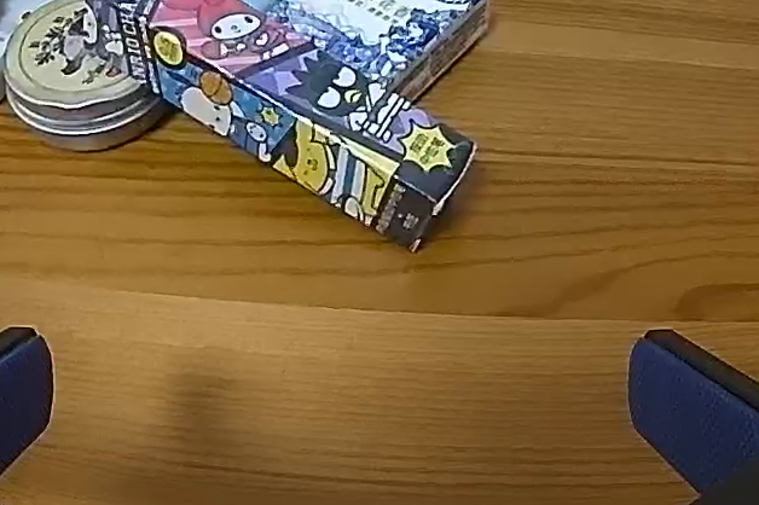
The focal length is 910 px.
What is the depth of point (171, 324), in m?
0.22
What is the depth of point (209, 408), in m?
0.21
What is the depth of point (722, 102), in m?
0.27
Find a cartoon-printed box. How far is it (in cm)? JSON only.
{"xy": [227, 63], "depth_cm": 23.1}
